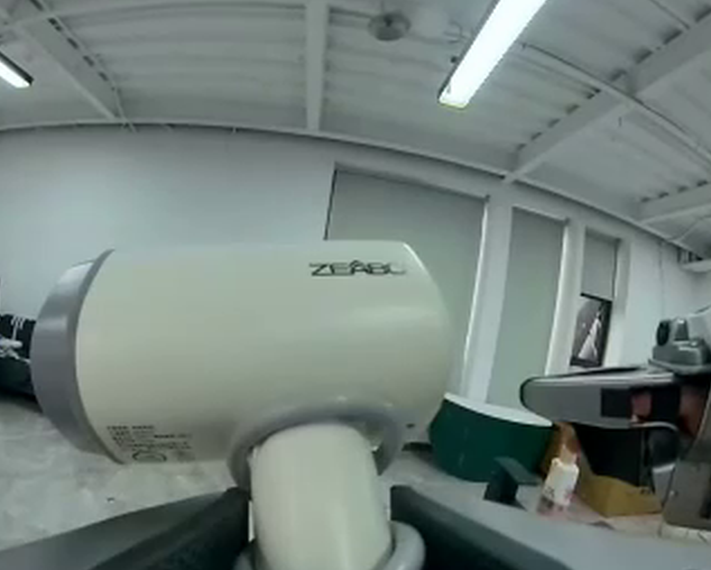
distance from camera to the surface at (x=241, y=106) - 2.69 m
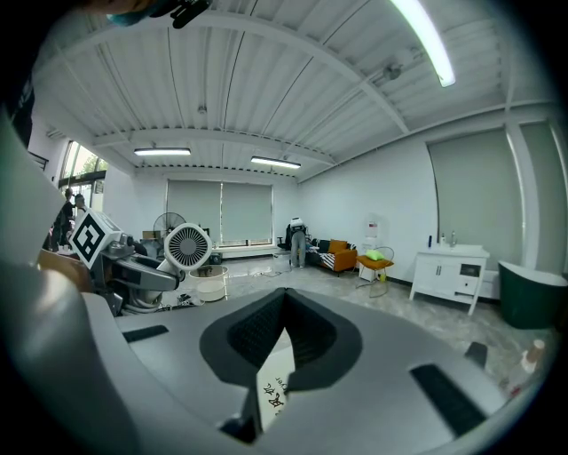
distance from camera to the orange sofa at (x=339, y=257) - 2.63 m
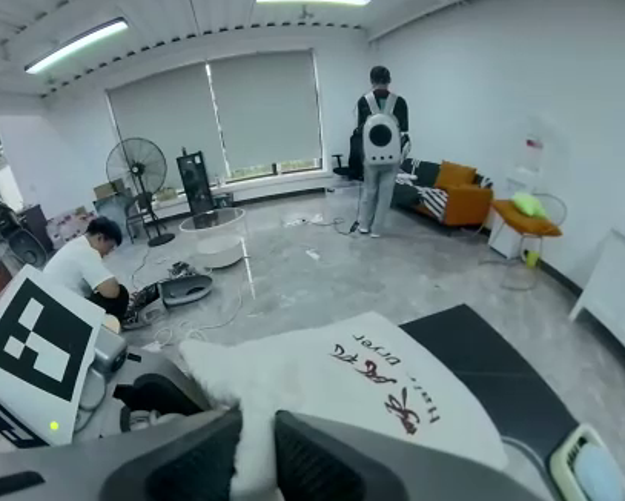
distance from camera to the surface at (x=244, y=285) - 1.76 m
